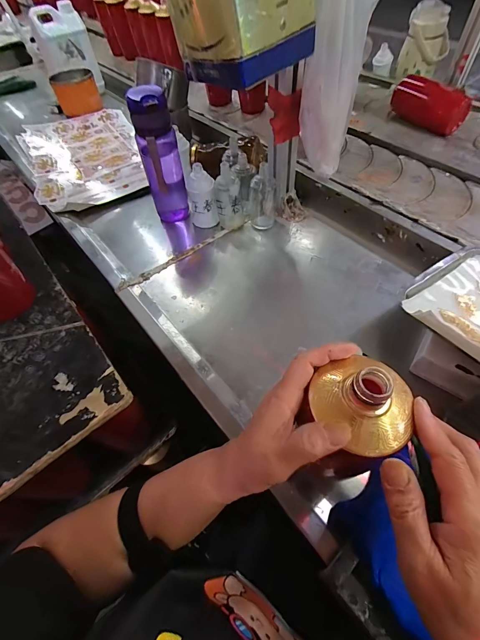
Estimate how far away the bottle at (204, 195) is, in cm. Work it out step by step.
Edge pixels: (197, 162), (205, 229)
Physical size ~ 13.5 cm
Size in pixels = sqrt((205 - 197)**2 + (229 - 162)**2) = 67 px
Focal length ~ 300 px
Depth = focal length * physical size / size in pixels = 300 * 13.5 / 67 = 60.4 cm
